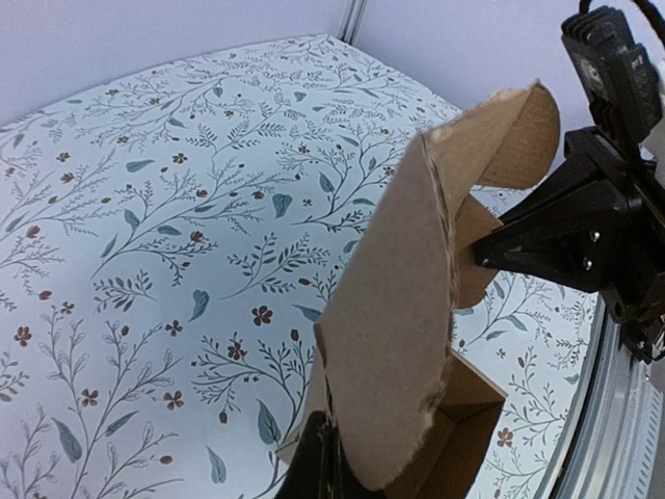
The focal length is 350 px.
Work out how far the surface at 507,16 is from the surface at 249,238. Measure in centimetres. Answer in JSON.
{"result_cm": 59.9}
What is the distance between the camera and the surface at 329,242, in centimetres? Answer in JSON.
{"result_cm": 32.9}
In the actual world, the surface at 200,101 is how far from the surface at 610,211, in centimetres? Answer in JSON.
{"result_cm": 45.9}
The surface at 57,272 vs the surface at 507,16, which is nearer the lens? Answer in JSON.
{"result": "surface at 57,272"}
Does the surface at 249,238 fall at a range of less than 24 cm from the camera? Answer in JSON.
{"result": false}
How far is the surface at 200,101 from where the picture was taken, in centimetres? Answer in JSON.
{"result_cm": 42.5}
Tell me the distance from the viewpoint to the surface at 169,246. Measure in centimetres. Answer in JSON.
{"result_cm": 28.3}
Compute the norm of the vector from the surface at 57,272 to the surface at 169,246. Measure in centimetres. Answer in JSON.
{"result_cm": 10.5}
